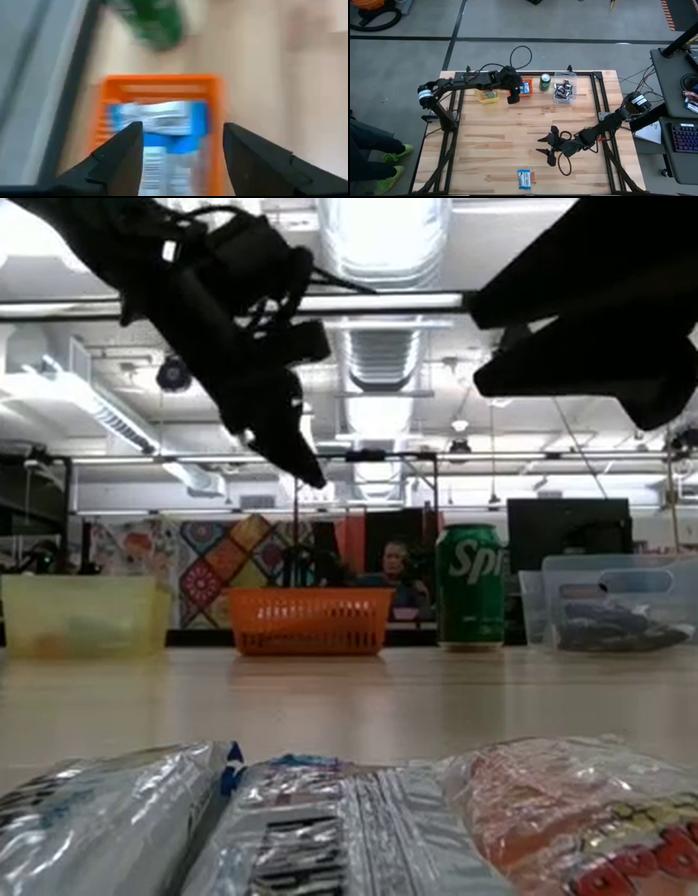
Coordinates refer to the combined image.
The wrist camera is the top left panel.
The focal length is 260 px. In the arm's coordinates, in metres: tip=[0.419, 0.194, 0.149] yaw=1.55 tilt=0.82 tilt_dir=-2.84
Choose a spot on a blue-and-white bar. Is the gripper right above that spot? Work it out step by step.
Blue-and-white bar: pixel (160, 137)
Spot straight below the gripper: (217, 164)
Error right in the picture ≈ -0.050 m
Error up in the picture ≈ 0.027 m
Picture right, in the arm's axes = (cos(yaw), sin(yaw)) = (cos(1.55), sin(1.55)) = (0.021, 1.000)
Picture up, in the arm's axes = (-sin(yaw), cos(yaw)) = (-1.000, 0.021)
Move = error right · picture right + error up · picture up = -0.050 · (0.021, 1.000) + 0.027 · (-1.000, 0.021) = (-0.028, -0.049) m
Target = tip + move = (0.419, 0.194) + (-0.028, -0.049) = (0.391, 0.145) m
Distance to move = √((-0.028)² + (-0.049)²) = 0.056 m
Lined up (within 0.02 m)? 0.056 ≥ 0.02, so no
